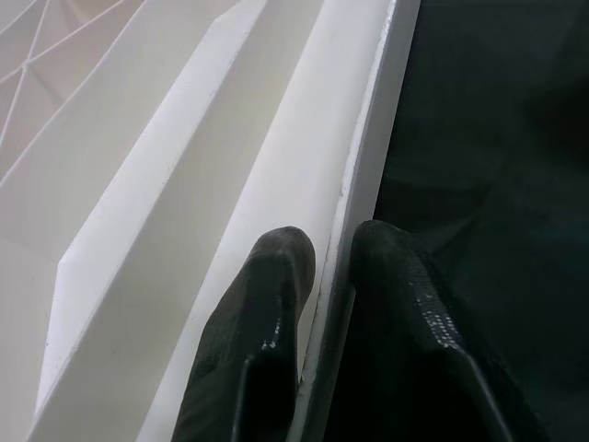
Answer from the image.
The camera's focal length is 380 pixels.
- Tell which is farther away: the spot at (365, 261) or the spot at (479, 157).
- the spot at (479, 157)
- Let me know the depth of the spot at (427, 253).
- 3.0 inches
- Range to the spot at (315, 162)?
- 6.3 inches
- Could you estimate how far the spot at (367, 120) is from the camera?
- 4.6 inches
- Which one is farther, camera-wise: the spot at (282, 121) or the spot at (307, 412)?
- the spot at (282, 121)
